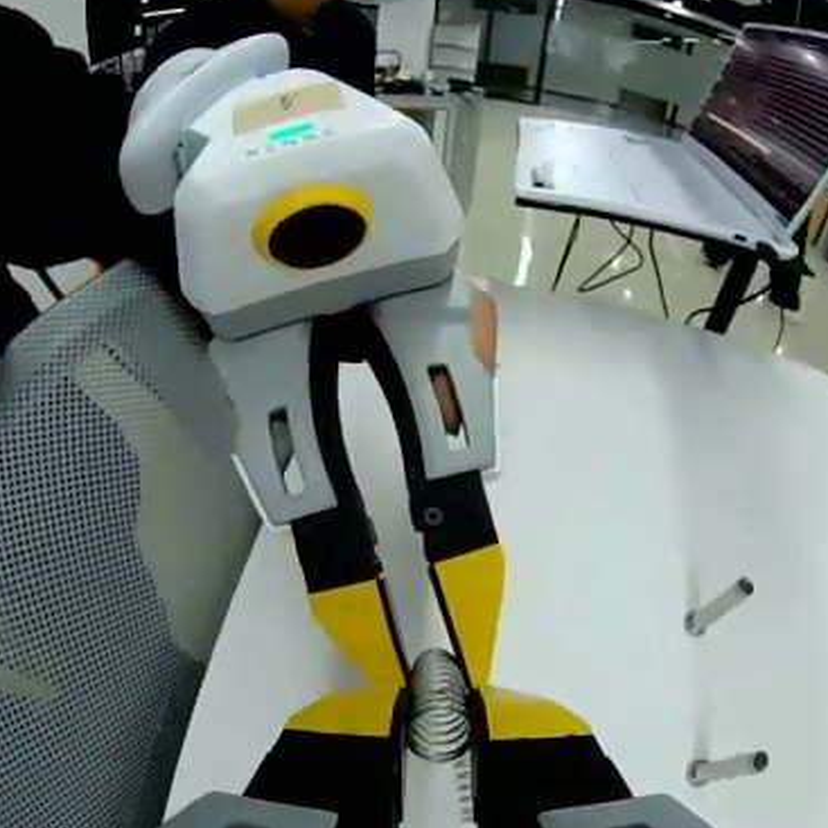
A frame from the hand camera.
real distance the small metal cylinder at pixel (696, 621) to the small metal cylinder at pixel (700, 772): 0.092 meters
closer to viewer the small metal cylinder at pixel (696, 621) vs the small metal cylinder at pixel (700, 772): the small metal cylinder at pixel (700, 772)
